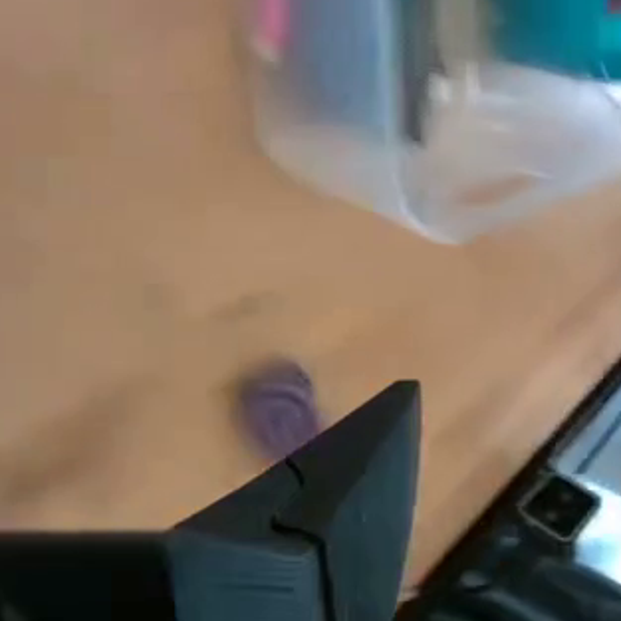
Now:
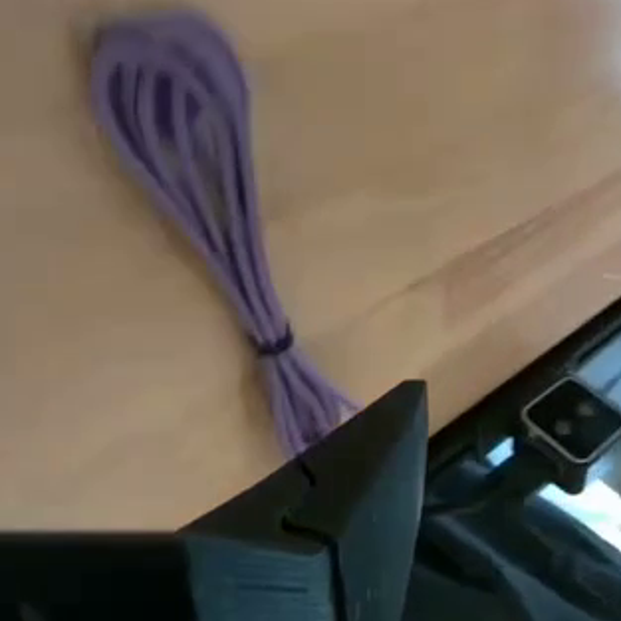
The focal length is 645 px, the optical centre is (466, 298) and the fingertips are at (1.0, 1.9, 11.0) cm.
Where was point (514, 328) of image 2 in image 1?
[504, 447]
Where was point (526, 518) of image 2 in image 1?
[551, 575]
